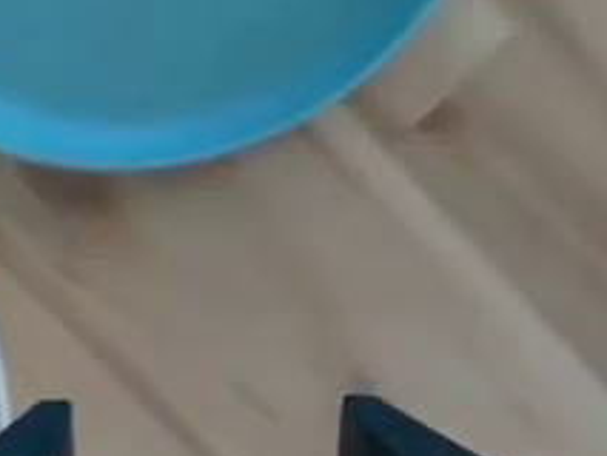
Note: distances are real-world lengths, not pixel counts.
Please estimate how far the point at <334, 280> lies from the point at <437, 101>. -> Approximately 0.053 m.
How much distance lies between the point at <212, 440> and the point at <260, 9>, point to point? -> Looks like 0.116 m.
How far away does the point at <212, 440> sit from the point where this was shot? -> It's about 0.254 m away.
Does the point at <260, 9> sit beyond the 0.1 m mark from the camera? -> Yes
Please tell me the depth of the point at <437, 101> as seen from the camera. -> Estimated at 0.252 m.
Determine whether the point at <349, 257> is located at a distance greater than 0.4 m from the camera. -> No
